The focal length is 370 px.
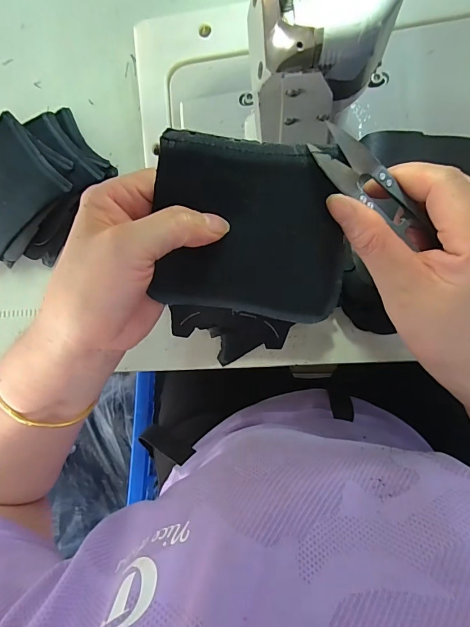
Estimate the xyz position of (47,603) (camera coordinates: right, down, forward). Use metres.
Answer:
(-0.087, 0.135, 0.172)

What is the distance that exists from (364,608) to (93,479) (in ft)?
2.320

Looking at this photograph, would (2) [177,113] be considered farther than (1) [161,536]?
Yes

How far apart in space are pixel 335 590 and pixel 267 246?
0.168m

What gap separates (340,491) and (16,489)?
23.1 cm

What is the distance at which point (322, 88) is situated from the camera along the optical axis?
0.205 m

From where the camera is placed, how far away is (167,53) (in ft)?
1.174

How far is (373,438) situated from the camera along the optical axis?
33.6cm

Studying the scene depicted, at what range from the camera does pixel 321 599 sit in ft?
0.524

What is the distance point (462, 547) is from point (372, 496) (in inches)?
1.65

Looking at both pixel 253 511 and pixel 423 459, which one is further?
pixel 423 459

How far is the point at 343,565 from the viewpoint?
0.557 feet

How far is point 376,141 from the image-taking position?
11.39 inches

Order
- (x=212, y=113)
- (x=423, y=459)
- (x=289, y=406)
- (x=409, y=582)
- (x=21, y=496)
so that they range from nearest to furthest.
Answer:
1. (x=409, y=582)
2. (x=423, y=459)
3. (x=21, y=496)
4. (x=212, y=113)
5. (x=289, y=406)

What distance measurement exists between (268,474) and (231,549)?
42mm

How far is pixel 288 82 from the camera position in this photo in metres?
0.198

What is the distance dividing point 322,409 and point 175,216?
299 millimetres

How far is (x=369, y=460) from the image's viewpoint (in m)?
0.211

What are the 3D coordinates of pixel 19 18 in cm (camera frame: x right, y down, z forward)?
(-24.2, -33.3, 41.6)

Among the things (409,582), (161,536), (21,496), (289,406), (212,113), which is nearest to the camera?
(409,582)

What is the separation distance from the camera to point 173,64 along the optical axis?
0.359 meters

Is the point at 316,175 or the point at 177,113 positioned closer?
the point at 316,175

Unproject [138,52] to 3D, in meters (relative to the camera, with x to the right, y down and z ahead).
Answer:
(-0.095, -0.256, 0.363)
